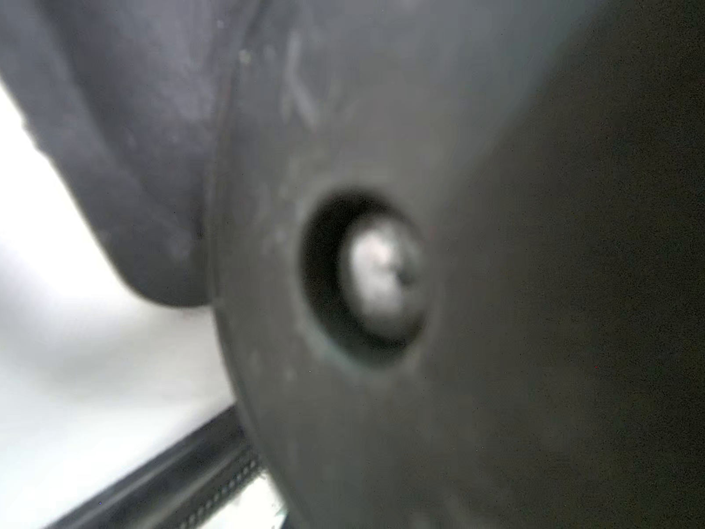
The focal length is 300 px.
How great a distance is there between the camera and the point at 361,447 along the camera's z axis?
6.4 centimetres

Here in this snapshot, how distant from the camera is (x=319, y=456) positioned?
75 mm

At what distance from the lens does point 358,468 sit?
0.209ft

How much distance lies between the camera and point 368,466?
6.3cm

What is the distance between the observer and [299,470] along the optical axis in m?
0.071
